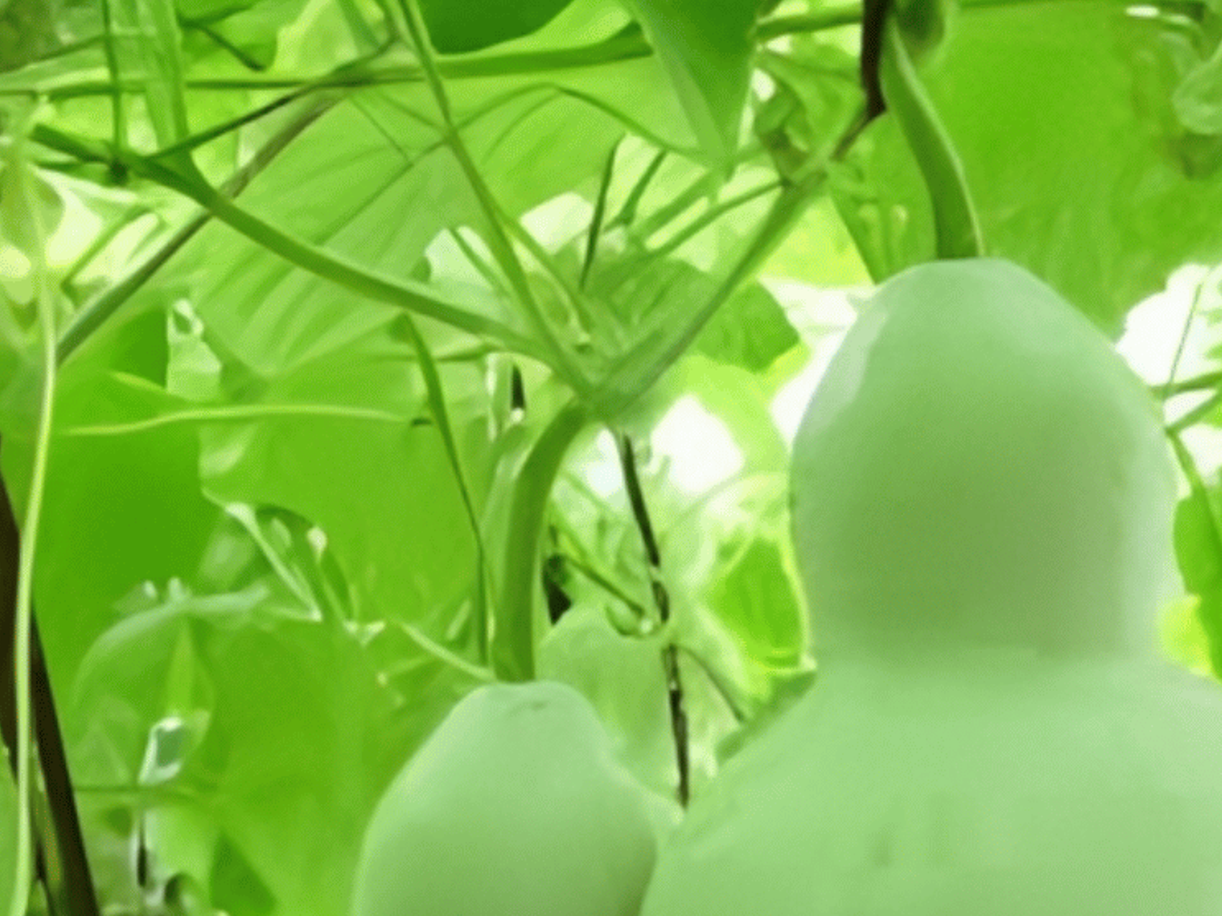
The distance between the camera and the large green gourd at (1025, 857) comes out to 64 cm.
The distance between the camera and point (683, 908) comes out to 67 cm.
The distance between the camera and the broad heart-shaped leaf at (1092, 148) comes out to 87 cm.
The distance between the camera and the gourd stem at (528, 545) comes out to 82 cm.
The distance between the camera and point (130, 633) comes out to 107 cm.
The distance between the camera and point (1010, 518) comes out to 70 cm.
